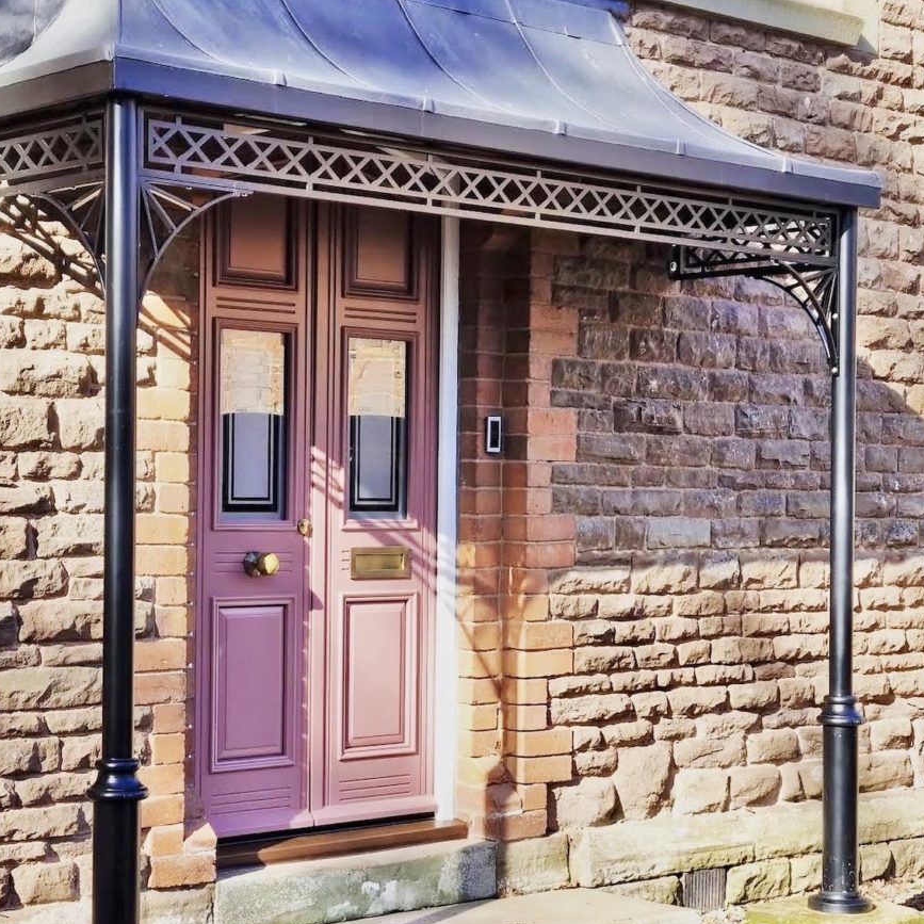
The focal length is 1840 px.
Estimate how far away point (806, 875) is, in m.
8.641
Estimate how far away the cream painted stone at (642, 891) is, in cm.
790.2
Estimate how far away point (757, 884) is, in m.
8.383
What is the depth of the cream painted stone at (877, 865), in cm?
893.8
